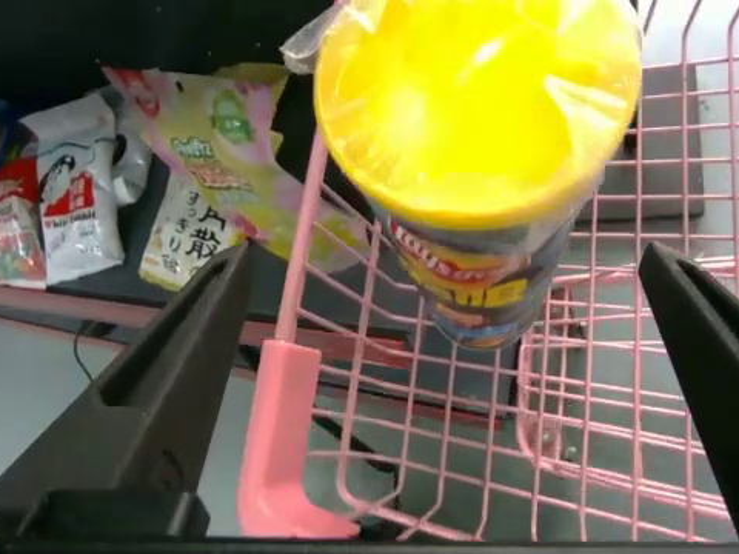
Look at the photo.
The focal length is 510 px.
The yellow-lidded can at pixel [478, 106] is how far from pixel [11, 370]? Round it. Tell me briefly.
Measured point to point, pixel [11, 370] and the yellow-lidded can at pixel [478, 106] are 165 cm apart.
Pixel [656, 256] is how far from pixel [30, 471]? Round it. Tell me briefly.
Measured point to point, pixel [30, 471] and pixel [656, 256] are 12 cm apart.
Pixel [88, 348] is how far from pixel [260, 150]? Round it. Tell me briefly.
Measured point to point, pixel [260, 150] and pixel [88, 348] are 122 cm apart.
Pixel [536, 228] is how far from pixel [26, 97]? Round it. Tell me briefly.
Measured point to point, pixel [26, 97] and pixel [536, 228] are 88 cm apart.
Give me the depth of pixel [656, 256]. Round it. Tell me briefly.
In camera coordinates, pixel [656, 256] has a depth of 11 cm.
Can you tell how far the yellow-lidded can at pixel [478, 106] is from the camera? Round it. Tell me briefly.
Along the camera's viewing axis, the yellow-lidded can at pixel [478, 106] is 10 cm out.
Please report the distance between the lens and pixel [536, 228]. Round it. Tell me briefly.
The camera sees pixel [536, 228] at a depth of 11 cm.
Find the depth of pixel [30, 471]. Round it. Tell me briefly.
Pixel [30, 471] is at a depth of 7 cm.
